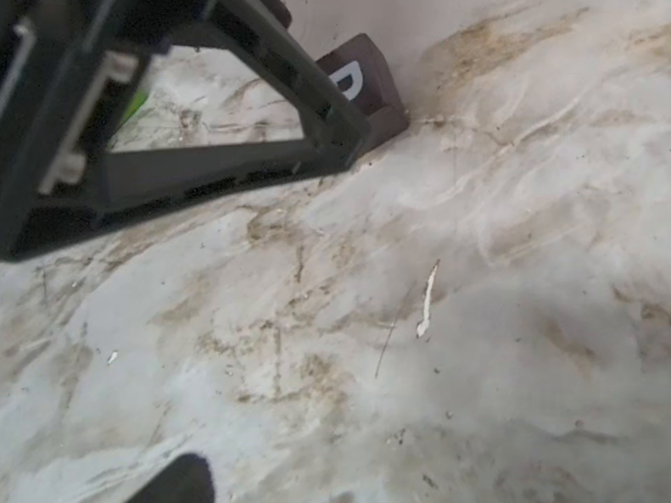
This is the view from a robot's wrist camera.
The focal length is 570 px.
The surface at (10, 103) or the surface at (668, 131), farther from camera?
The surface at (668, 131).
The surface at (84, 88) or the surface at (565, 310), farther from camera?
The surface at (565, 310).
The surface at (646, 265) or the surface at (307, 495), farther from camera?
The surface at (307, 495).
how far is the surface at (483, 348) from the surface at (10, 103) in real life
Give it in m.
Around 0.107 m.
